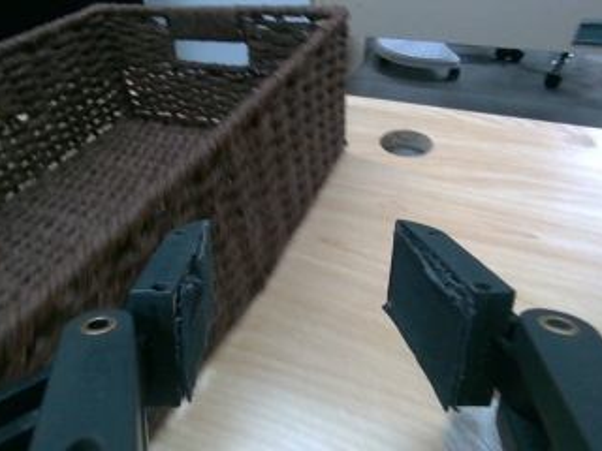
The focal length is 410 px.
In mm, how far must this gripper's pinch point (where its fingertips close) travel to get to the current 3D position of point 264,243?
151

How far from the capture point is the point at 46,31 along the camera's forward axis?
337mm

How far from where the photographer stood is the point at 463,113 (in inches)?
17.48

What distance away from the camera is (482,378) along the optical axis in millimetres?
78

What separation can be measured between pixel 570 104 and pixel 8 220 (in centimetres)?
192.2

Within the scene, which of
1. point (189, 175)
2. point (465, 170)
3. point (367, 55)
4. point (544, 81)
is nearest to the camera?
point (189, 175)

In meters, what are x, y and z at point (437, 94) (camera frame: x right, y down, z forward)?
(0.569, -0.550, 1.766)

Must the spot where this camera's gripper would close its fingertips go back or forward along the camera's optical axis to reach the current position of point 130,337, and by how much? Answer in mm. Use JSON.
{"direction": "back", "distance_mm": 52}

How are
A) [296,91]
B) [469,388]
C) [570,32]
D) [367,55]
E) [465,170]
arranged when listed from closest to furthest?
[469,388]
[296,91]
[465,170]
[570,32]
[367,55]

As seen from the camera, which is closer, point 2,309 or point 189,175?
point 189,175

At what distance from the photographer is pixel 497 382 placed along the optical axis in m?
0.074

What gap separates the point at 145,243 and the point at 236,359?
0.347 ft

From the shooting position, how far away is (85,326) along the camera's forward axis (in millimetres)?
62

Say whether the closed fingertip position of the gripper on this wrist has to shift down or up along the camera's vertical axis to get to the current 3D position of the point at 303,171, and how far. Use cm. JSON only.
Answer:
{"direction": "up", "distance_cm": 4.5}

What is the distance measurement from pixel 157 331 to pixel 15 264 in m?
0.283

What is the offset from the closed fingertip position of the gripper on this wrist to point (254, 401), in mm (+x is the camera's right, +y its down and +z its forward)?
(-25, 88, 104)

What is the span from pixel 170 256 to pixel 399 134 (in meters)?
0.371

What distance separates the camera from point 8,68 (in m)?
0.318

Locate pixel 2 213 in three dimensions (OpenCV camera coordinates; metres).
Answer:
(-0.254, -0.010, 0.327)

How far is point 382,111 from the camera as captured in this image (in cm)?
45.3

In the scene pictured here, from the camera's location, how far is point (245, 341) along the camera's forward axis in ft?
0.800

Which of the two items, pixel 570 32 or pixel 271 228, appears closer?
pixel 271 228

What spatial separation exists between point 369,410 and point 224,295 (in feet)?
0.320

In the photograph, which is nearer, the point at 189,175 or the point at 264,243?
the point at 189,175

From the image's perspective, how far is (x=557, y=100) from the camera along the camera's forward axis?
5.537 feet

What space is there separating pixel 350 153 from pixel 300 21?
129 millimetres

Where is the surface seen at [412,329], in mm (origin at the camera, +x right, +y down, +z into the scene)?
(25, 24, 96)
